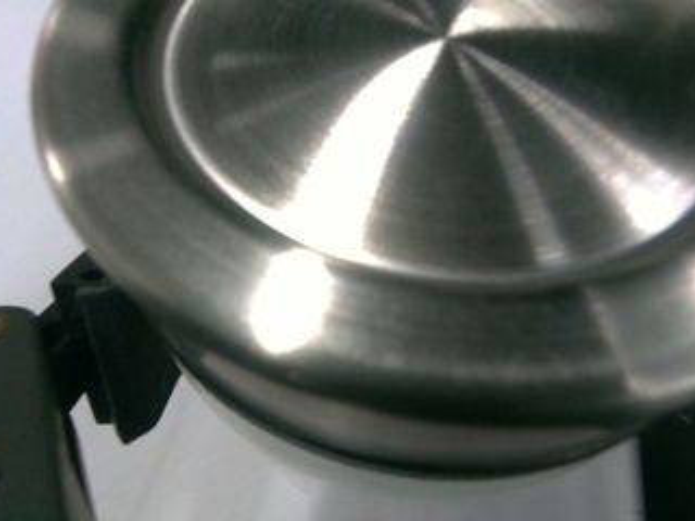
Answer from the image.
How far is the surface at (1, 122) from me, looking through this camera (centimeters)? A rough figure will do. 30
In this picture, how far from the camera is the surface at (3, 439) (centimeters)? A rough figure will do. 6
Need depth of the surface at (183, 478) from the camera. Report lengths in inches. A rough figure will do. 8
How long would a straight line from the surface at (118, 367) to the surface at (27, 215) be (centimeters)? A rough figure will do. 23
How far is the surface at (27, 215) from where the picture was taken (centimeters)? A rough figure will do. 26
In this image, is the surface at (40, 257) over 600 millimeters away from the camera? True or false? False
